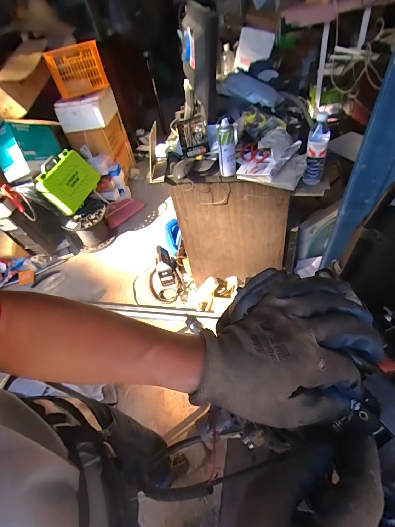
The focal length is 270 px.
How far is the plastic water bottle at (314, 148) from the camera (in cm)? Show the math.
Edges: (324, 112), (308, 185)
Actual span ≈ 24.2 cm
Span in the image = √((324 - 308)² + (185 - 112)²) = 75 px
Depth = focal length × actual span / span in the image = 270 × 24.2 / 75 = 87.1 cm
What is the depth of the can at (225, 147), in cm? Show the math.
Edges: (224, 117), (228, 177)
Actual span ≈ 18.7 cm
Span in the image = √((228 - 224)² + (177 - 117)²) = 60 px
Depth = focal length × actual span / span in the image = 270 × 18.7 / 60 = 84.2 cm
